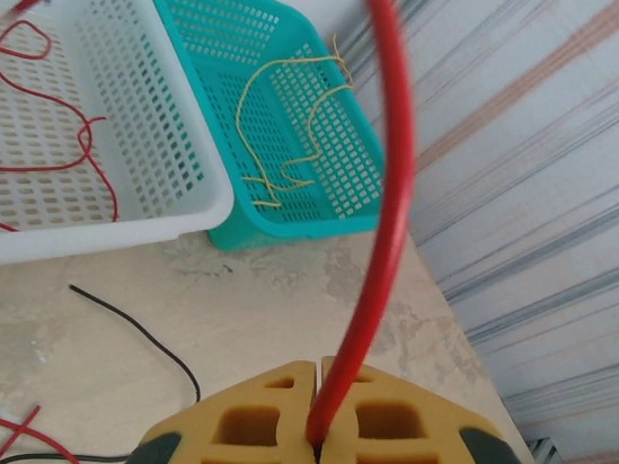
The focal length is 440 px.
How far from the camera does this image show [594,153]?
595 mm

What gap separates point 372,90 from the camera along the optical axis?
818 millimetres

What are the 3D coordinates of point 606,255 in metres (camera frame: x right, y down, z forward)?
(0.409, 0.032, 0.599)

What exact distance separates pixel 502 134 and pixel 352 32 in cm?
34.8

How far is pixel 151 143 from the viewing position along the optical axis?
15.56 inches

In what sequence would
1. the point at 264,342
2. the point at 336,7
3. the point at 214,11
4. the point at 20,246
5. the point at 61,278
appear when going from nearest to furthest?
the point at 20,246 < the point at 61,278 < the point at 264,342 < the point at 214,11 < the point at 336,7

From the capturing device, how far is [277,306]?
46.6 centimetres

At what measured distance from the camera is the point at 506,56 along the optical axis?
25.79 inches

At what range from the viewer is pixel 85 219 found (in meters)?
0.371

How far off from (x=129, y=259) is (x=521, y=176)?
0.564m

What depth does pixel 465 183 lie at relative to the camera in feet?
2.357

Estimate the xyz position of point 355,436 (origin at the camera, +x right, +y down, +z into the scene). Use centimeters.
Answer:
(0.7, 2.9, 6.4)

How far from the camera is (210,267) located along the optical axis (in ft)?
1.433

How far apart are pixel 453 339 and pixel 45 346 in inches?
20.66

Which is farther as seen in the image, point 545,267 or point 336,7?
point 336,7

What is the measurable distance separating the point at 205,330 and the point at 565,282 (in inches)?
20.62

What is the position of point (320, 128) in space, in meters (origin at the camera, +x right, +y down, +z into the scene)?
(0.016, -0.143, 0.604)

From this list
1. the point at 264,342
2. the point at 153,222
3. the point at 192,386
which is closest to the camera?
the point at 153,222

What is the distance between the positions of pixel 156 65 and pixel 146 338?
0.241 meters

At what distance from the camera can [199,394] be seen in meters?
0.361

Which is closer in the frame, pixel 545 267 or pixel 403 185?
pixel 403 185

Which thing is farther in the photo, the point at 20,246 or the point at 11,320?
the point at 11,320

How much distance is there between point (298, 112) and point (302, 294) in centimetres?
27.3
